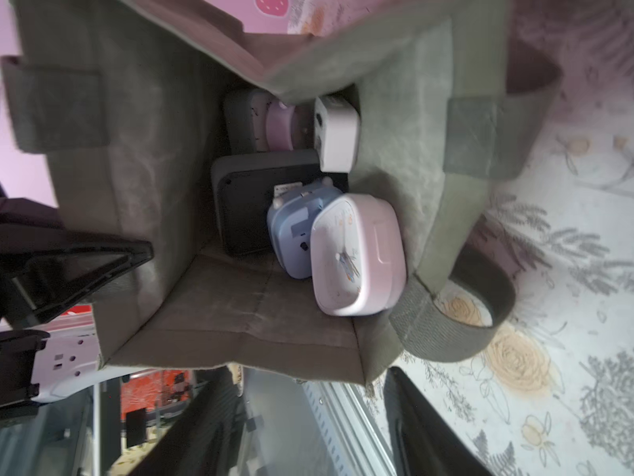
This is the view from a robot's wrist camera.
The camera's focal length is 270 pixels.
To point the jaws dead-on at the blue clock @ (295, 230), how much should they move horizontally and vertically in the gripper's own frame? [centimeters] left by 1.5 centimeters, down by 2.6 centimeters
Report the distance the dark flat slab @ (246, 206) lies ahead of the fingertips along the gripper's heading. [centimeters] approximately 19.5 centimeters
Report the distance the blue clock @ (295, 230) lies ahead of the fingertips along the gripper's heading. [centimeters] approximately 17.2 centimeters
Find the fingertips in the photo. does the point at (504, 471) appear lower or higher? lower
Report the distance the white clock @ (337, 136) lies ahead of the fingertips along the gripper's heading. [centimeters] approximately 17.9 centimeters
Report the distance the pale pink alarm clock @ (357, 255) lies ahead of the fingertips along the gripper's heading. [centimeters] approximately 10.1 centimeters
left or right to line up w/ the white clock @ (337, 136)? right
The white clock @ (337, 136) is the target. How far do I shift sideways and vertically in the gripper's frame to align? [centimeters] right by 2.2 centimeters, up by 5.5 centimeters
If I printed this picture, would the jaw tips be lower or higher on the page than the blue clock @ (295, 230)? lower
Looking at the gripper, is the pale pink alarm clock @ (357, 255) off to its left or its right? right
